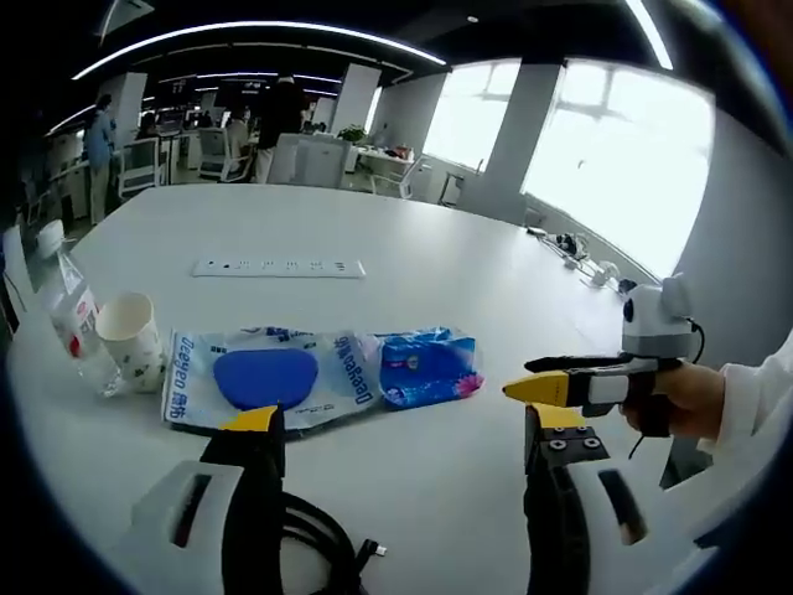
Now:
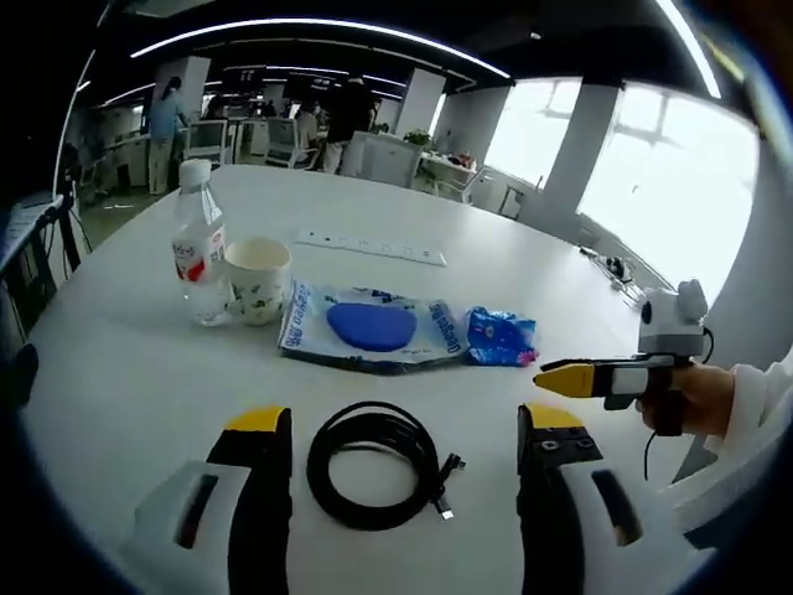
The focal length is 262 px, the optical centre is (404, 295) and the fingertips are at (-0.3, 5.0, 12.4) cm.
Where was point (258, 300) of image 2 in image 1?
[135, 369]
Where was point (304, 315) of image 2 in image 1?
[187, 376]
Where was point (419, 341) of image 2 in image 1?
[320, 392]
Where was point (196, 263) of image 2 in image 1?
[71, 338]
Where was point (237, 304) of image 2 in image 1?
[122, 373]
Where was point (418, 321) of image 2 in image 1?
[319, 365]
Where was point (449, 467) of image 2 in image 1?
[366, 554]
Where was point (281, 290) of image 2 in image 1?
[158, 352]
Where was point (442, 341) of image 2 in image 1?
[350, 388]
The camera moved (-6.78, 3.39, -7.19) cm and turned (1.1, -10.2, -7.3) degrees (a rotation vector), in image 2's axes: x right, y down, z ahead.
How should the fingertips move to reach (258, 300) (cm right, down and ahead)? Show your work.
In image 1: (135, 369)
Lens distortion: too large to triangulate
Depth by eye ≈ 24.0 cm
Right of the camera ≈ -15.1 cm
Down from the camera ≈ 0.5 cm
From the fingertips = (right, down, depth) − fingertips = (-15.1, 0.5, 24.0) − (-0.3, 5.0, 12.4) = (-14.8, -4.5, 11.6) cm
Between the fingers? no
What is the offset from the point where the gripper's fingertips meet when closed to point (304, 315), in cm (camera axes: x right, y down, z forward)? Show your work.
In image 1: (187, 376)
Lens distortion: too large to triangulate
Depth by eye ≈ 28.4 cm
Right of the camera ≈ -11.5 cm
Down from the camera ≈ 2.3 cm
From the fingertips = (right, down, depth) − fingertips = (-11.5, 2.3, 28.4) − (-0.3, 5.0, 12.4) = (-11.2, -2.7, 16.0) cm
Between the fingers? no
